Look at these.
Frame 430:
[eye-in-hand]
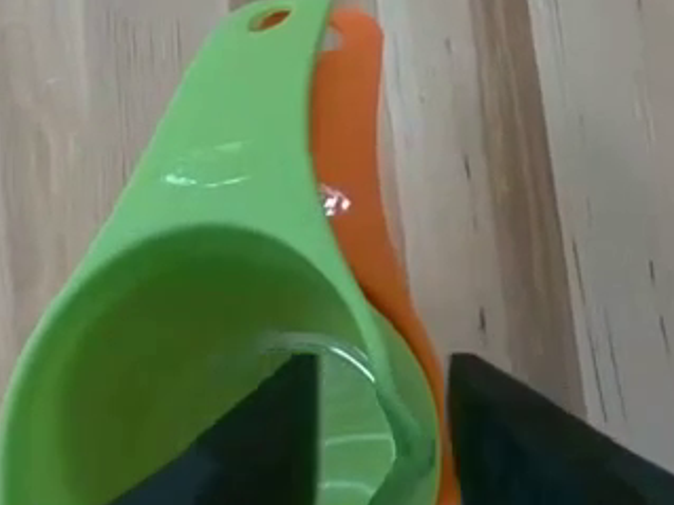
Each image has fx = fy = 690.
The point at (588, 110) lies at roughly 19.9 centimeters from the camera.
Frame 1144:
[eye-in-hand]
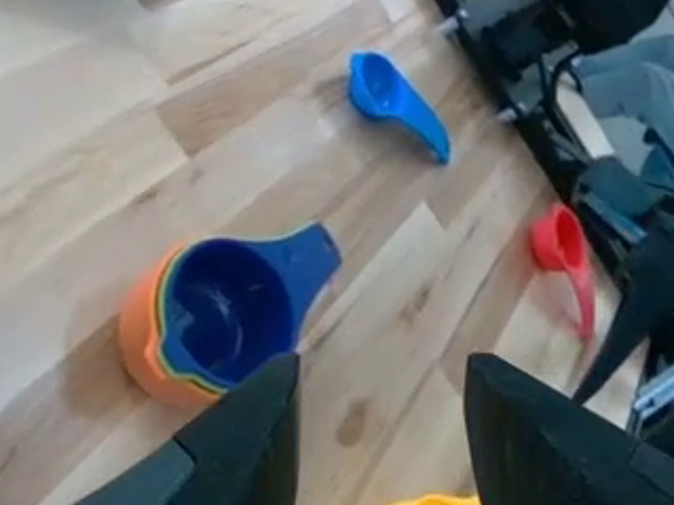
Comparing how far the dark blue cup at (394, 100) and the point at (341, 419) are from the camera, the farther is the dark blue cup at (394, 100).
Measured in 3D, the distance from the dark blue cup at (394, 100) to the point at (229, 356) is 28.3 centimeters.
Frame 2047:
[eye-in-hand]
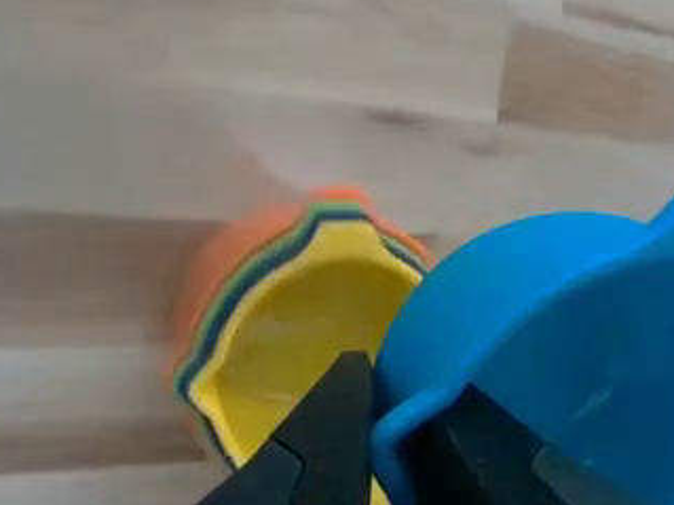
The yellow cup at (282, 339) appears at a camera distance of 22.0 centimeters.
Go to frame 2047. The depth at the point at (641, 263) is 8.5 centimeters.
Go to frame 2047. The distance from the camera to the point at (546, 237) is 9.6 centimeters.
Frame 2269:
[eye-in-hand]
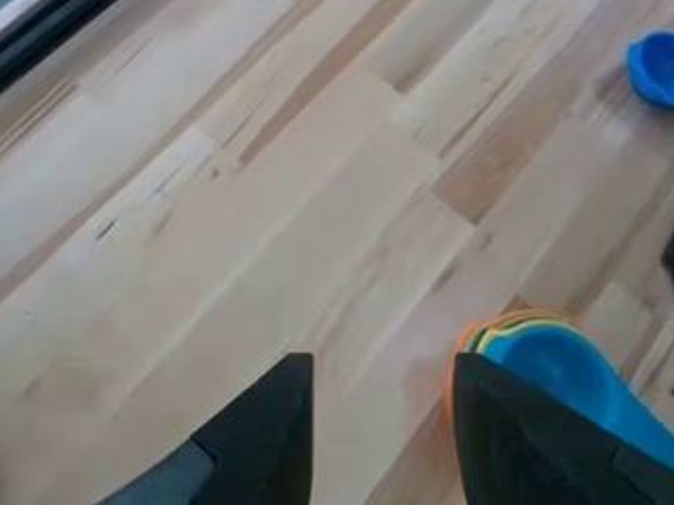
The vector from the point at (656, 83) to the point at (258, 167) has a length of 28.6 centimeters.
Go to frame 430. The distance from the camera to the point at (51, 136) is 20.2 centimeters.
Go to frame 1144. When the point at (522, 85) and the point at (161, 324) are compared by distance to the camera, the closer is the point at (161, 324).
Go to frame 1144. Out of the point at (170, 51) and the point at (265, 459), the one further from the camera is the point at (170, 51).
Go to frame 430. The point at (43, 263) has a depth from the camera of 19.7 centimeters.
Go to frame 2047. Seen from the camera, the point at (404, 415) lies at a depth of 8.4 centimeters.
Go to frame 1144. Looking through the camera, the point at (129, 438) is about 34.5 centimeters away.
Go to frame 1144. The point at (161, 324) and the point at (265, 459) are 25.4 centimeters apart.
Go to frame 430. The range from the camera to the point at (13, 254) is 19.8 centimeters.
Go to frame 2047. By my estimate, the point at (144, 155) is 22.0 centimeters from the camera.
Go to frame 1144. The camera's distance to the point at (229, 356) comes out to 36.7 centimeters.
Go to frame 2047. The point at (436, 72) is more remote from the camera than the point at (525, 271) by 16.2 centimeters.
